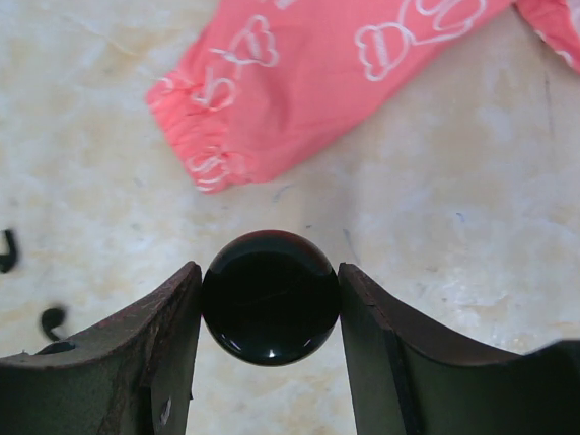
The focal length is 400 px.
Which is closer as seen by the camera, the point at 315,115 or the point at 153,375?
the point at 153,375

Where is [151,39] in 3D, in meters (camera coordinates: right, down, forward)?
(-0.096, -0.124, 0.272)

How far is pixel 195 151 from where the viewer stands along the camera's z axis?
245 millimetres

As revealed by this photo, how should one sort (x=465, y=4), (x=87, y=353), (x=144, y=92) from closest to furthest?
(x=87, y=353) < (x=465, y=4) < (x=144, y=92)

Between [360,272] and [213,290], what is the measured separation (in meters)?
0.049

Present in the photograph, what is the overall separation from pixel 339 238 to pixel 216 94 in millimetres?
114

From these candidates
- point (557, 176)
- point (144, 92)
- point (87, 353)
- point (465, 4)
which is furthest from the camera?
point (144, 92)

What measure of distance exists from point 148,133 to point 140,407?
0.750ft

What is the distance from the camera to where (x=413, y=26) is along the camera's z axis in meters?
0.208

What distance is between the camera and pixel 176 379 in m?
0.104

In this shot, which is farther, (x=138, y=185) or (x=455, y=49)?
(x=138, y=185)

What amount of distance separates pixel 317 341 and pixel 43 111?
0.276 m

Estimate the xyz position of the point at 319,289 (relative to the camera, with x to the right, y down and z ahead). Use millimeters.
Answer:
(10, 24, 132)

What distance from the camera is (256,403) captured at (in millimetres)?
260

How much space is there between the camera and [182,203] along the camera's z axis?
26.8 centimetres

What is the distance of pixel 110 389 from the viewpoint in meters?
0.063

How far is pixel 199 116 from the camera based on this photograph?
24.2 centimetres

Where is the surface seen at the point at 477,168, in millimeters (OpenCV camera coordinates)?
(109, -28, 232)

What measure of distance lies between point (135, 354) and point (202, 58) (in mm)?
201

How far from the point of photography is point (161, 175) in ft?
0.889

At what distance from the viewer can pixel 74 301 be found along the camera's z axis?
0.938 ft

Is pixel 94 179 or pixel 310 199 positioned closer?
pixel 310 199

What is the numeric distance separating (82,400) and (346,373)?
0.710 feet
